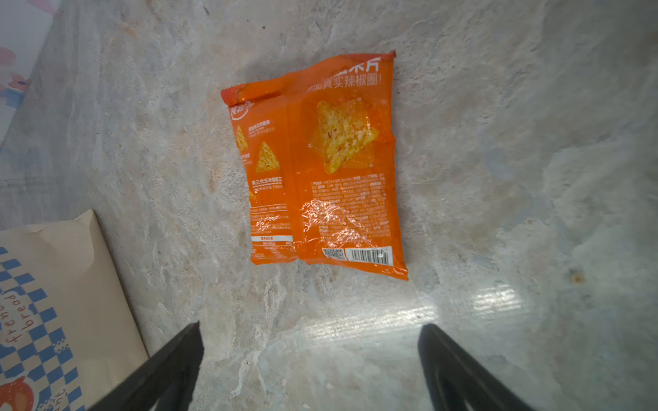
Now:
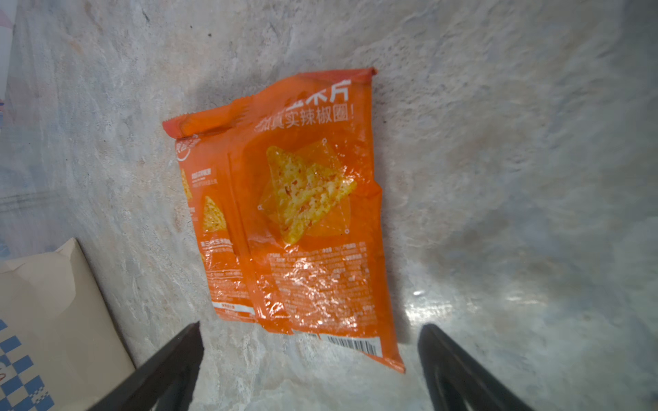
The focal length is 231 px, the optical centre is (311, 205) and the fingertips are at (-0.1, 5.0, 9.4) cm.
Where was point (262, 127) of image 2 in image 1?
[315, 87]
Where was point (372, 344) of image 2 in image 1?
[385, 252]
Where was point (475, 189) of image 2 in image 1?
[459, 138]
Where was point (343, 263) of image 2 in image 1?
[368, 188]
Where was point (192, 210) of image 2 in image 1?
[246, 156]
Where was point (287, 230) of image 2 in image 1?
[329, 163]
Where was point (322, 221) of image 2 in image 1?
[353, 158]
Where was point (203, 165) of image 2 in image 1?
[262, 119]
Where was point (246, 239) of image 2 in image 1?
[294, 173]
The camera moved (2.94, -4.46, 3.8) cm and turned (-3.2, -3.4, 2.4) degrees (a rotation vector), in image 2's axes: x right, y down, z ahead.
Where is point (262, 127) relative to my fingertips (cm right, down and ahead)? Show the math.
Same point in image 1: (315, 87)
Lens distortion: small
Corrected for the turn = (315, 87) rotated by (3.2, 3.4, -2.4) degrees = (324, 70)
Shift in x = 324 - 262 = 62 px
Pixels from centre = 324 - 311 = 13 px
Depth = (focal length * move right - pixels from centre * move ahead) / shift = (231 * 2.94 - 13 * 3.8) / 62 = (679.14 - 49.4) / 62 = 629.74 / 62 = 10.2 cm
Right of the camera = (x - centre x) * depth / focal length = (262 - 311) * 10.2 / 231 = -2.2 cm
Down from the camera = (y - centre y) * depth / focal length = (127 - 205) * 10.2 / 231 = -3.4 cm
Offset = (right, down, depth) - fingertips = (-2.2, -3.4, 10.2) - (-0.1, 5.0, 9.4) = (-2.1, -8.4, 0.8) cm
Would closing now pinch that exact spot? no
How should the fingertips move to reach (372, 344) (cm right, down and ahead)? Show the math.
Same point in image 1: (385, 252)
Lens distortion: small
Corrected for the turn = (385, 252) rotated by (3.2, 3.4, -2.4) degrees = (401, 236)
Shift in y = 236 - 344 = -108 px
Pixels from centre = 236 - 205 = 31 px
Depth = (focal length * move down - pixels from centre * move ahead) / shift = (231 * (-4.46) - 31 * 3.8) / (-108) = (-1030.26 - 117.8) / (-108) = -1148.06 / (-108) = 10.6 cm
Right of the camera ~ 2.8 cm
Down from the camera ~ 6.0 cm
Offset = (right, down, depth) - fingertips = (2.8, 6.0, 10.6) - (-0.1, 5.0, 9.4) = (2.9, 1.0, 1.2) cm
Would closing now pinch that exact spot? maybe
